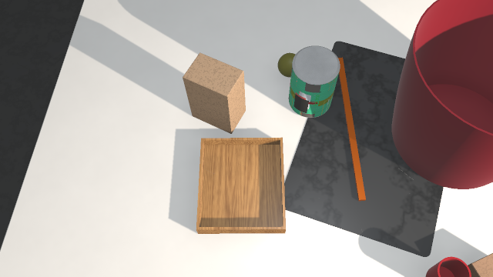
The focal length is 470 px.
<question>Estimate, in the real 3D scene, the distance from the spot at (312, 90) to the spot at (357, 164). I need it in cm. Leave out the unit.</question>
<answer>14</answer>
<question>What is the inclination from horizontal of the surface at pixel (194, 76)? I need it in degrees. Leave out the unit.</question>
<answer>1</answer>
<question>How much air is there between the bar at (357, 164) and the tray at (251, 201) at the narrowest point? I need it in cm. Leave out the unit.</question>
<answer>11</answer>
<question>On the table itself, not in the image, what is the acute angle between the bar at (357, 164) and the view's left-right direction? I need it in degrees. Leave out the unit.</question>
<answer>88</answer>
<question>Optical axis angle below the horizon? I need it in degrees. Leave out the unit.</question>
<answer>63</answer>
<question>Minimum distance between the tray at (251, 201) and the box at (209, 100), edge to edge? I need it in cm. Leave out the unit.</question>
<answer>2</answer>
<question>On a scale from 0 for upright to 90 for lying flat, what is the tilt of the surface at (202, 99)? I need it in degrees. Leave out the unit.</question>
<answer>0</answer>
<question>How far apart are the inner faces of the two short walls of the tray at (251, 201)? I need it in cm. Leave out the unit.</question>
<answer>15</answer>
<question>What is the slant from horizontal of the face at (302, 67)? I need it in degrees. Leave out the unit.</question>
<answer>0</answer>
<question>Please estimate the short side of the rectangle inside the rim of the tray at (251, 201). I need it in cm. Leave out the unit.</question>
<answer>13</answer>
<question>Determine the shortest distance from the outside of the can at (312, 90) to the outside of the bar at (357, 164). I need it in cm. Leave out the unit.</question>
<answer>2</answer>
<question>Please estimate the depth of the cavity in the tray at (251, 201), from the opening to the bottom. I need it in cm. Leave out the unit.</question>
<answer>2</answer>
